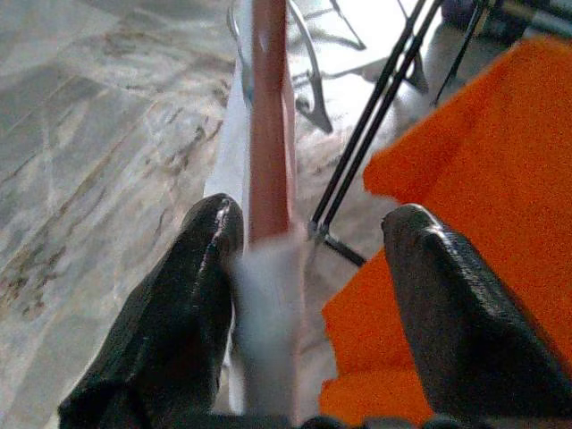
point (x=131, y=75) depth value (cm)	119
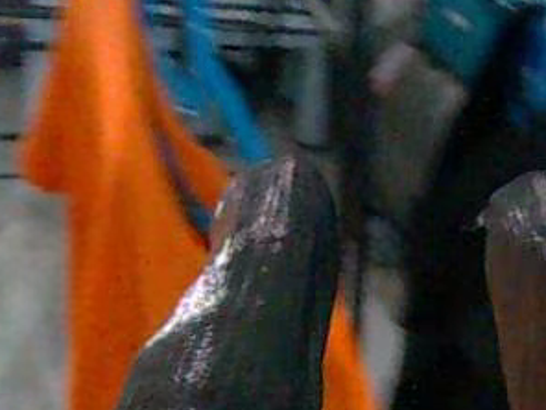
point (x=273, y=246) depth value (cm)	8
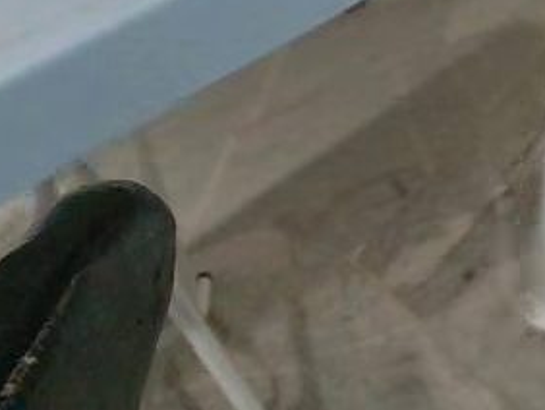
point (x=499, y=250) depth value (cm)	113
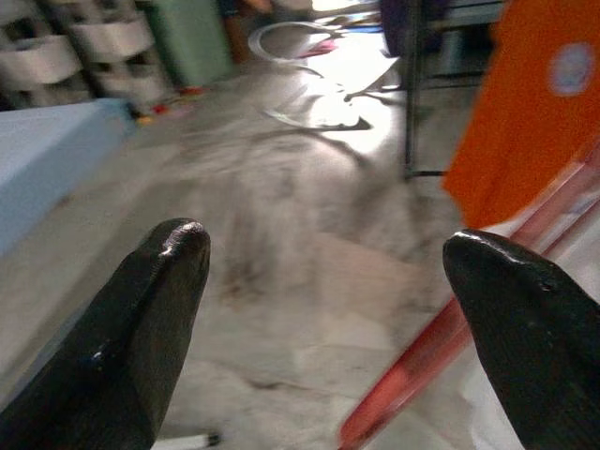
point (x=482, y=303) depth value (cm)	8
